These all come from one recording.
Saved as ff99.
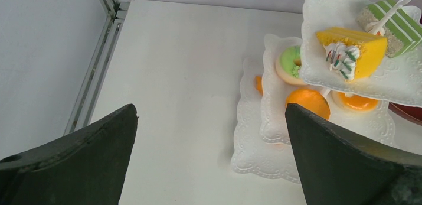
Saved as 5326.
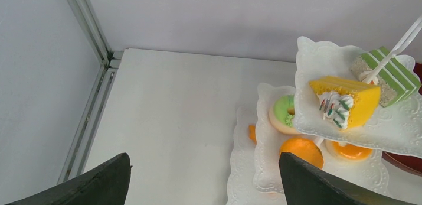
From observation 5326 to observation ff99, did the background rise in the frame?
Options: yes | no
yes

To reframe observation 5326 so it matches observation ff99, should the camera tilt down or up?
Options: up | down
down

